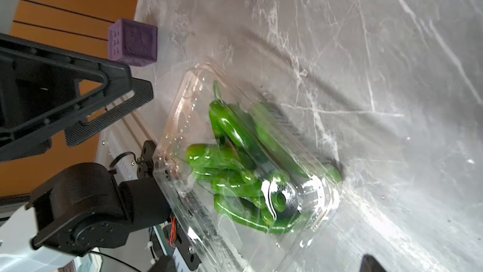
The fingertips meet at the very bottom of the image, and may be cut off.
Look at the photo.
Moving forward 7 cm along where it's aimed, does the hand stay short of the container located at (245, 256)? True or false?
true
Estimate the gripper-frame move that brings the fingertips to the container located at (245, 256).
left by 2.3 cm, down by 17.0 cm, forward by 13.6 cm
